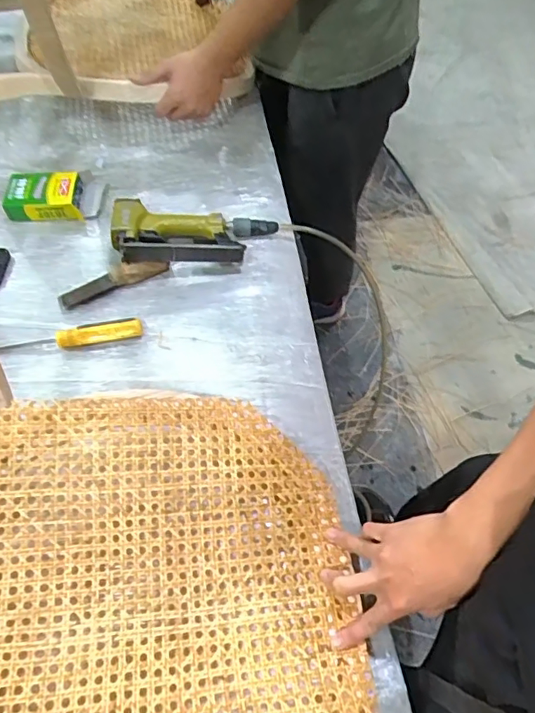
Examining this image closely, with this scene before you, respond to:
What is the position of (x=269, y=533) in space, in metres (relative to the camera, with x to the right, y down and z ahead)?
(0.002, 0.193, 0.578)

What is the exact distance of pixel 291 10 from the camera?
2.600ft

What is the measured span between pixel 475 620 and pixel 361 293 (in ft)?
4.54

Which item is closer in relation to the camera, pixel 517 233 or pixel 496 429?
pixel 496 429

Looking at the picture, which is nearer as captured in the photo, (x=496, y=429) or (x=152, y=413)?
(x=152, y=413)

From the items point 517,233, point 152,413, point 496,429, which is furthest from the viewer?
point 517,233

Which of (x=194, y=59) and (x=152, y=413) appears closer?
(x=152, y=413)

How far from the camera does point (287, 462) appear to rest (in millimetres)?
607

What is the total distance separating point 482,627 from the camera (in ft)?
1.39

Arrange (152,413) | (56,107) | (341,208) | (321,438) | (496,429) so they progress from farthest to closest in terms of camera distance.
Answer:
(496,429)
(341,208)
(56,107)
(321,438)
(152,413)

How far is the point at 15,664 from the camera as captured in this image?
1.565ft

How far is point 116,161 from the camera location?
910 mm

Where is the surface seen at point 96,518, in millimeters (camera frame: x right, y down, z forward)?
(-175, 166, 542)

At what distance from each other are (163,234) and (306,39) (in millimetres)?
391

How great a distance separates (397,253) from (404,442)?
69.4 centimetres

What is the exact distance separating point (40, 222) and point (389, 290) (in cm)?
117.6

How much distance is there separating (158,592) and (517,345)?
1443 millimetres

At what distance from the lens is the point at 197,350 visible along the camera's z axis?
2.426 ft

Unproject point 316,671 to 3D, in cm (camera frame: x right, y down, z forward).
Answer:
(4.8, 30.5, 51.3)

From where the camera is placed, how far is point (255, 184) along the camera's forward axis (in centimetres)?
89.8

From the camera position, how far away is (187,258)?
0.78 meters

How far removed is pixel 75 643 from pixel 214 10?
3.867 ft

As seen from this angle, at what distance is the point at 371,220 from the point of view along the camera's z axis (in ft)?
6.23
